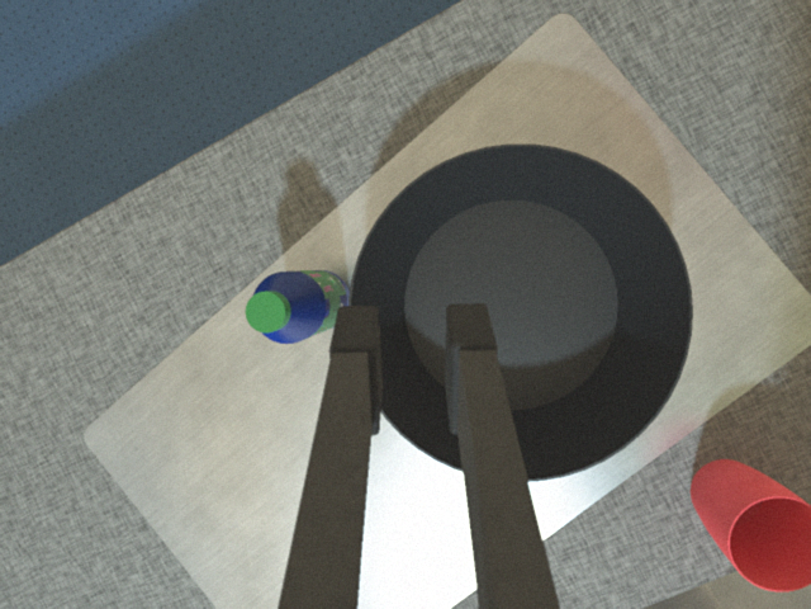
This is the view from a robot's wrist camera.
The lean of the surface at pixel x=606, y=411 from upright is 16°.
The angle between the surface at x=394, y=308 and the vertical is 23°.
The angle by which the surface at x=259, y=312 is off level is 0°.
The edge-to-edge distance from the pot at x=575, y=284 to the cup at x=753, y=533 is 9.5 centimetres.
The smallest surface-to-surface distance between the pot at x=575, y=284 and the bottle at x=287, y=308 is 2.3 centimetres.
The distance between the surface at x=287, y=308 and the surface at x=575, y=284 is 26.7 centimetres.
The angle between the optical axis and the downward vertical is 8°.
